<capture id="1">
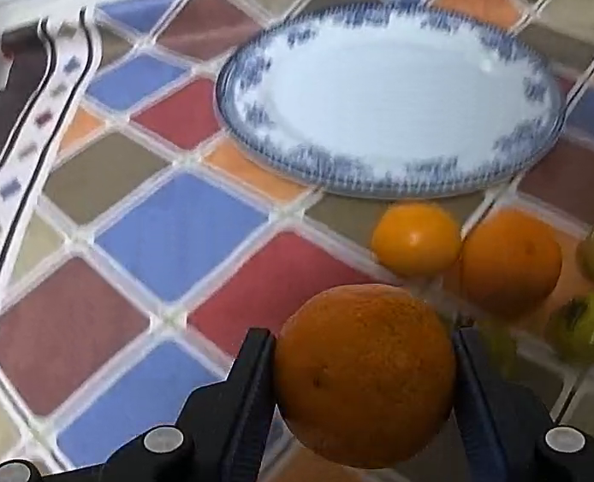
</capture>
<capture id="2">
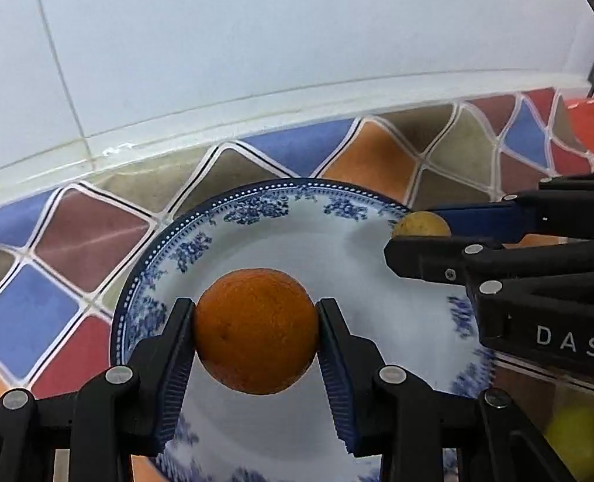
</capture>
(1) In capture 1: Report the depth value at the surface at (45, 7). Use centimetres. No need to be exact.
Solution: 38
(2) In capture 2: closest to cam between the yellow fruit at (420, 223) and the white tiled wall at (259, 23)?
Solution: yellow fruit
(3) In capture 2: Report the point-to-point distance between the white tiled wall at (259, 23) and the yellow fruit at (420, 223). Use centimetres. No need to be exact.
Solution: 16
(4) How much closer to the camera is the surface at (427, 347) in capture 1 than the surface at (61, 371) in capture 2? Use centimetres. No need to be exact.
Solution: 7
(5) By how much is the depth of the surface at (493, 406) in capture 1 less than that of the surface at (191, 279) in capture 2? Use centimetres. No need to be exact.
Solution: 12
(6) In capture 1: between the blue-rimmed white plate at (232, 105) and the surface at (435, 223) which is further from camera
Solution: blue-rimmed white plate at (232, 105)
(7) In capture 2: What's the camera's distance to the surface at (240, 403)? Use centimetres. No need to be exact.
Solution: 17
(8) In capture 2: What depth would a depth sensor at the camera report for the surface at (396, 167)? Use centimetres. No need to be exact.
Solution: 28
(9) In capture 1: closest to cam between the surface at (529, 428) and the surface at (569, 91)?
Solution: surface at (529, 428)
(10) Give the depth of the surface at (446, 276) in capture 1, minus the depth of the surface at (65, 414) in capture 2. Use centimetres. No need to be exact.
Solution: 16
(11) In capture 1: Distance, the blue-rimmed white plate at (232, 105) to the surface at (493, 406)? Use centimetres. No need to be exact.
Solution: 26
